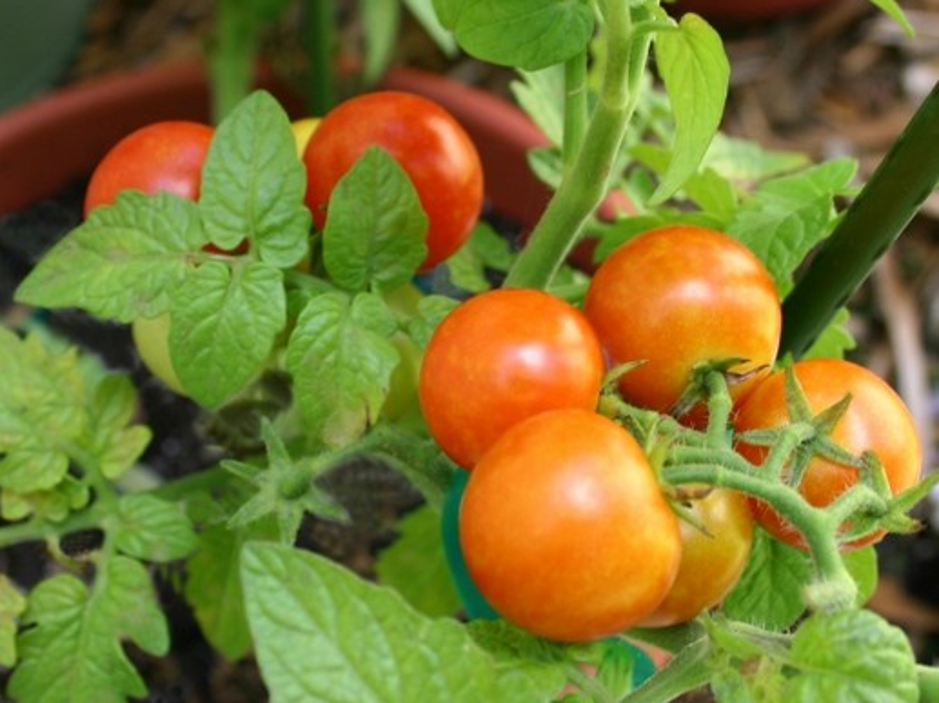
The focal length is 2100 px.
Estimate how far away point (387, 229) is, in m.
0.449
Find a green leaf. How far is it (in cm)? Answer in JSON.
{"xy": [391, 689], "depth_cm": 37.7}
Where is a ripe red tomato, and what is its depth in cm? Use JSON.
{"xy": [569, 527], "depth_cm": 38.5}
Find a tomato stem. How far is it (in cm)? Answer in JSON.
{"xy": [785, 505], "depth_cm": 37.5}
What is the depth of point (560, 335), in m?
0.410
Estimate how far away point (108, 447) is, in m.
0.511
